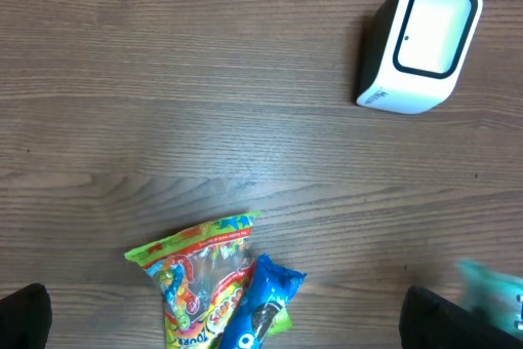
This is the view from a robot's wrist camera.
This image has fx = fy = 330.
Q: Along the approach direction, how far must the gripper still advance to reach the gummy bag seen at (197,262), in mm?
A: 192
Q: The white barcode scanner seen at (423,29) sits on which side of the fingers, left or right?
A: right
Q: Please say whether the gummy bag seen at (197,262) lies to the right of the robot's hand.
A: no
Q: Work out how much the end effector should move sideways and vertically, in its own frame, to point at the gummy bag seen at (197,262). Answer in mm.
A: 23 to the left, 140 down
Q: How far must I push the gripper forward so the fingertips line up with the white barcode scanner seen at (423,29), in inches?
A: 12.0
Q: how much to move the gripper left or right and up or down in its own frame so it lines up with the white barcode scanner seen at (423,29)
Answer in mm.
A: 207 to the right, 68 up
